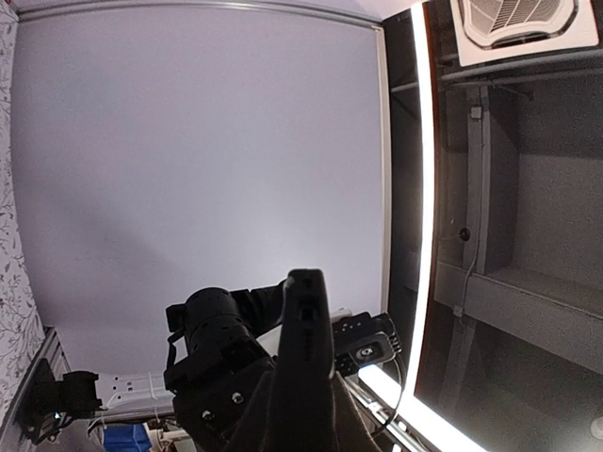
depth order point <434, 227> vs point <296, 170> - farther - Point <434, 227>.
greater camera distance (point <204, 156>, point <366, 357>) - Point <204, 156>.
far object point <448, 110> vs point <132, 347> - Point <448, 110>.
camera depth of point <197, 148> - 68 cm.
est. distance point <132, 347> to point <366, 357> - 70 cm.
